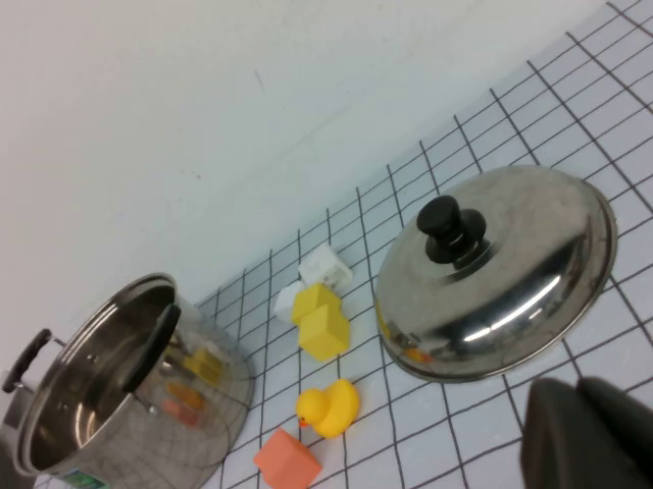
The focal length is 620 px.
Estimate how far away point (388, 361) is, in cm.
54.0
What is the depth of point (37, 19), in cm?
64.8
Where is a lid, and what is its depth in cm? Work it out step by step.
Position in the image: (500, 276)
Opposite edges: (382, 339), (608, 201)
Apparent size = √((608 − 382)² + (339 − 201)²) = 265 px
True size ≈ 21.5 cm
Distance from the camera = focal length × true size / apparent size = 620 × 21.5 / 265 = 50.3 cm
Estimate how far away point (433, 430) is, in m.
0.462
